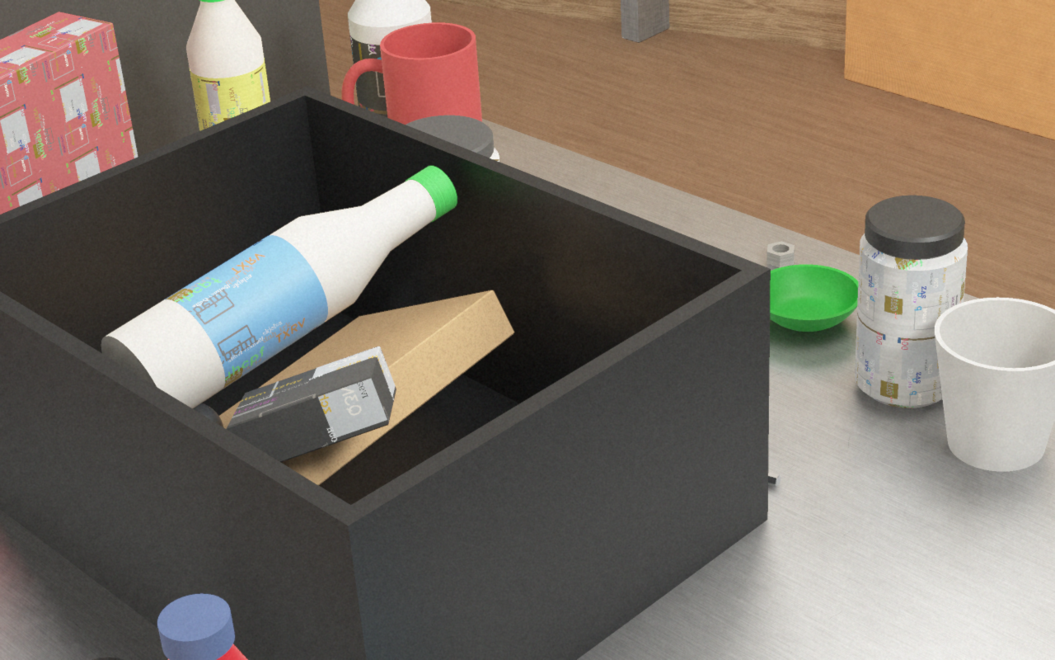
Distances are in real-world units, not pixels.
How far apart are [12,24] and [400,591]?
806 mm

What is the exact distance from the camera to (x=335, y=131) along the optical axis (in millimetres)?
1219

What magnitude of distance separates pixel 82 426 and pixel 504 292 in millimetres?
293

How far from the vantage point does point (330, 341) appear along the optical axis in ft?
3.914

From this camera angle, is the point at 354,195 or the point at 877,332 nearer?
the point at 877,332

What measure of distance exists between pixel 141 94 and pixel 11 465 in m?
0.581

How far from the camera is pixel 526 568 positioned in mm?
923

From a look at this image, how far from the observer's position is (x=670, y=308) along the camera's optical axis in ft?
3.434

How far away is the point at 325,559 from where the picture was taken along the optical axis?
845 millimetres

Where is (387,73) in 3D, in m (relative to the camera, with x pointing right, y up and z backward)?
(-0.111, 0.204, -1.450)

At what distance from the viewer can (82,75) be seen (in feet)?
4.348

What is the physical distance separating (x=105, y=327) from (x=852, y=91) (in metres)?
2.632

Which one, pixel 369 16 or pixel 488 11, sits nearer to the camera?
pixel 369 16

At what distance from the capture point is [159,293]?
1.196 m

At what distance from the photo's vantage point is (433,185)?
110.5cm

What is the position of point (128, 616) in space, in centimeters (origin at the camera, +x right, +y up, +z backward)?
(-22.7, -16.3, -103.7)

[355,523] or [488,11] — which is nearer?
[355,523]
